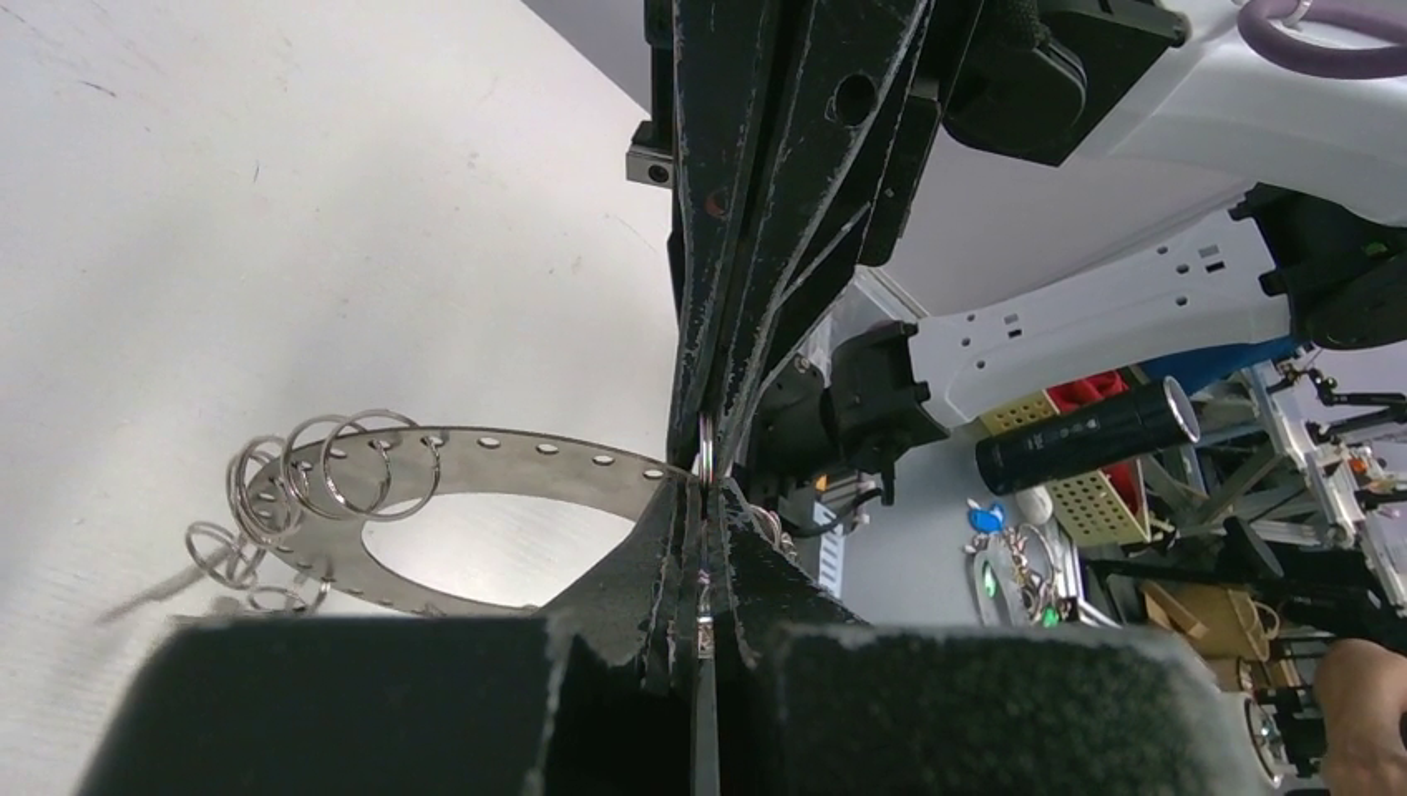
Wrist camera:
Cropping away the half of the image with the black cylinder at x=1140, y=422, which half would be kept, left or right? Left
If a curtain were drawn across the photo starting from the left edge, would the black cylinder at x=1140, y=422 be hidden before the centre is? No
